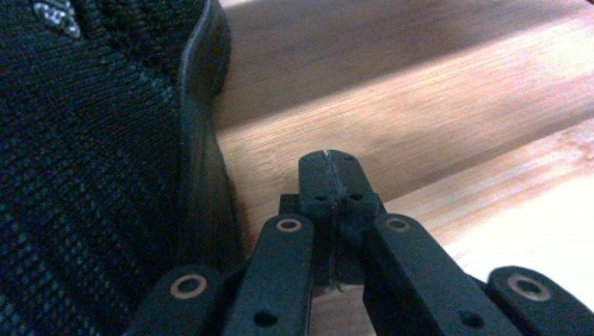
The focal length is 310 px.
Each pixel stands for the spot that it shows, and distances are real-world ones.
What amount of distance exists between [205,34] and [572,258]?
159 mm

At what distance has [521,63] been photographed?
0.149m

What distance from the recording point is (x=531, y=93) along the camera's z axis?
5.46 inches

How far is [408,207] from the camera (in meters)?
0.112

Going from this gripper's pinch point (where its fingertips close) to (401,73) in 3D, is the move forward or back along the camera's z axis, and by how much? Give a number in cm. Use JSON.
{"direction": "forward", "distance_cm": 3.7}

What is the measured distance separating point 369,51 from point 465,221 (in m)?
0.098

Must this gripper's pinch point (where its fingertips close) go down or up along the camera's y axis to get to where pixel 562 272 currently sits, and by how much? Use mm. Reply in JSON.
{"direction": "down", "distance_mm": 27}

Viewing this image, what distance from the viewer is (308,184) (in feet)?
0.283

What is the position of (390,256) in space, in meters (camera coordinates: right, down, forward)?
(0.019, 0.018, 0.061)

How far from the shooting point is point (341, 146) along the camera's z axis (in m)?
0.129

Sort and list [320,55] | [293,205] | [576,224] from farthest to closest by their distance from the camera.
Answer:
[320,55] > [576,224] > [293,205]

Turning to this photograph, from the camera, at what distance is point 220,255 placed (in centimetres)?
8.2

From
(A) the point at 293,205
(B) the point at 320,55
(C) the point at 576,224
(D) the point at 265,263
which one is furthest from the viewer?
(B) the point at 320,55

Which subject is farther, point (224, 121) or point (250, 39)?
point (250, 39)

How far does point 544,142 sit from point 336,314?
0.104 metres

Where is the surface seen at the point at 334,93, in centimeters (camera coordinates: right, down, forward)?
(1.8, -3.6, 14.6)

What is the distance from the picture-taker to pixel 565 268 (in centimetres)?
10.2

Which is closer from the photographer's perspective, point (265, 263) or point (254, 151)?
point (265, 263)

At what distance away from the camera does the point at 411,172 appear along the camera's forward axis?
121 millimetres

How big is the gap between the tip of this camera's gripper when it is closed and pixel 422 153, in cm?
4.6

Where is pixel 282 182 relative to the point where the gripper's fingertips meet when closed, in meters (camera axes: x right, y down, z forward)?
(-0.016, -0.002, 0.008)

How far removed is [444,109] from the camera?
0.448 ft

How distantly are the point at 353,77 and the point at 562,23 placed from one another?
0.393ft

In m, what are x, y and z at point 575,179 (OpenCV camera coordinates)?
(0.106, 0.004, 0.115)

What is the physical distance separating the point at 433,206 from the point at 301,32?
0.118 metres

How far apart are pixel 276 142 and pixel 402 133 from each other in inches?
2.15

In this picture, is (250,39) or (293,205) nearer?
(293,205)
